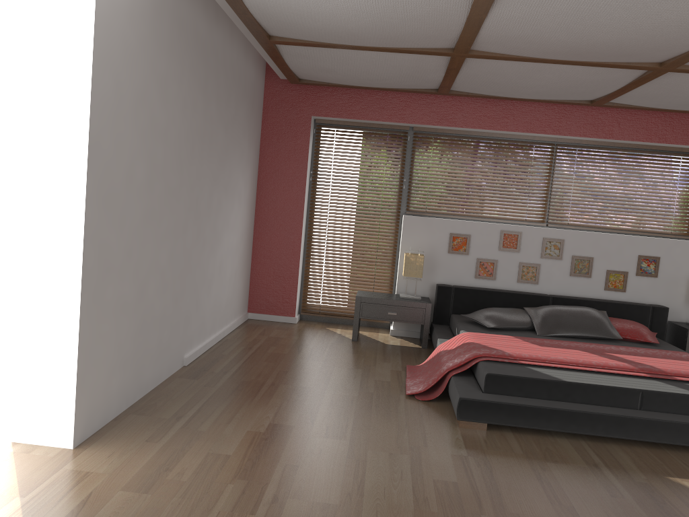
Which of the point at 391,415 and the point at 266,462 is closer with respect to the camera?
the point at 266,462

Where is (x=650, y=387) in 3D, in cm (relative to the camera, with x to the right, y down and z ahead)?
(186, 78, 362)

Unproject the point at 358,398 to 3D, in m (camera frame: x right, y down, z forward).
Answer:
(0.09, 0.91, 3.90)

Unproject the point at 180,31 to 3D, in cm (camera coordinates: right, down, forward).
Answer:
(-100, -138, 362)

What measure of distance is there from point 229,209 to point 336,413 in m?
2.25

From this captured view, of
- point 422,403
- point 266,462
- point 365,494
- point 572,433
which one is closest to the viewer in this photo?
point 365,494

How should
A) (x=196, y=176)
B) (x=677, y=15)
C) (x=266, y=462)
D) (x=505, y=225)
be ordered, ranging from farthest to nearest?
(x=505, y=225) > (x=196, y=176) > (x=677, y=15) > (x=266, y=462)

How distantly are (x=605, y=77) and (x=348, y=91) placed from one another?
2423 mm

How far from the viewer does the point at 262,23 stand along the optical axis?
3898 millimetres

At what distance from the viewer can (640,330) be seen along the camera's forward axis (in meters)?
5.08

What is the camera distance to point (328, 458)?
293cm

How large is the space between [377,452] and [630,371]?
190cm

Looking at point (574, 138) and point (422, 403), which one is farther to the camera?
point (574, 138)

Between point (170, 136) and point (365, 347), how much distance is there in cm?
261

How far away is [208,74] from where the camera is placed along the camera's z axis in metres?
4.21

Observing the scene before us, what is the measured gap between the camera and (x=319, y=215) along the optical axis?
6205 millimetres

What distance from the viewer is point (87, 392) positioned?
2.87m

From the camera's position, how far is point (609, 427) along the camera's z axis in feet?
11.2

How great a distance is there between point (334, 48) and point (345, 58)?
23 cm

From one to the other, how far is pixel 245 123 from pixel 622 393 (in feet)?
12.2

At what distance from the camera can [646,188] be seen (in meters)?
5.92

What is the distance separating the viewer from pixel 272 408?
3571 millimetres

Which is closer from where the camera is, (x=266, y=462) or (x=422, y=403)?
(x=266, y=462)
